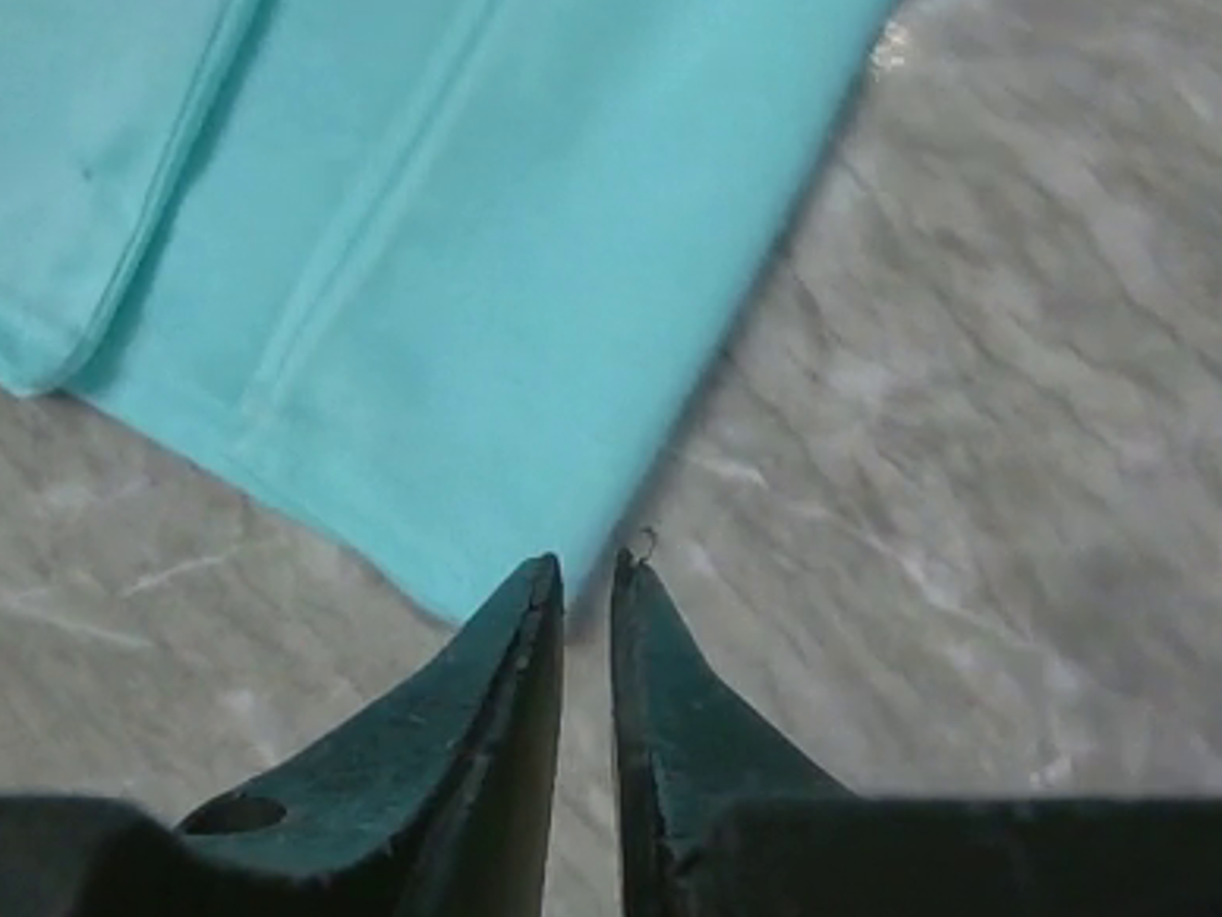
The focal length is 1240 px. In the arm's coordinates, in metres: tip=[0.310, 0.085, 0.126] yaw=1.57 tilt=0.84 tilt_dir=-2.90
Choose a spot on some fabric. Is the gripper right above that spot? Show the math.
Fabric: pixel (319, 80)
Where the gripper would land: (747, 492)
Gap right in the picture ≈ -0.095 m
Gap up in the picture ≈ 0.089 m
Picture right, in the arm's axes = (cos(yaw), sin(yaw)) = (cos(1.57), sin(1.57)) = (0.001, 1.000)
Picture up, in the arm's axes = (-sin(yaw), cos(yaw)) = (-1.000, 0.001)
Move = gap right × picture right + gap up × picture up = -0.095 × (0.001, 1.000) + 0.089 × (-1.000, 0.001) = (-0.089, -0.095) m
New position = tip + move = (0.310, 0.085) + (-0.089, -0.095) = (0.221, -0.010) m
Length of the move = √((-0.089)² + (-0.095)²) = 0.130 m
Lined up (within 0.02 m)? 0.130 ≥ 0.02, so no
